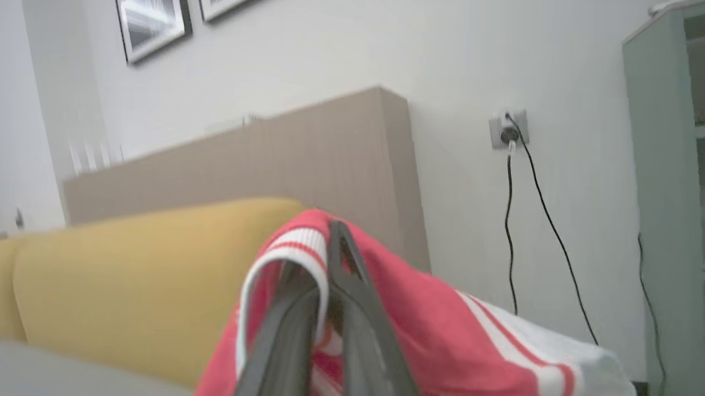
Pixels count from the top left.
closer one (point (250,113), the yellow backrest near (145,272)): The yellow backrest near (145,272).
distance from camera to point (258,225): 641 millimeters.
distance from camera to point (142,0): 1311 millimeters.
point (487,21) z distance from camera: 869 millimeters.
measured depth of point (189,284): 629 millimeters.
estimated 3D distance, the yellow backrest near (145,272) to point (189,284): 144 millimeters.
est. distance point (258,225) to point (487,21): 762 millimeters.
point (626,270) depth from viewpoint: 812 millimeters.
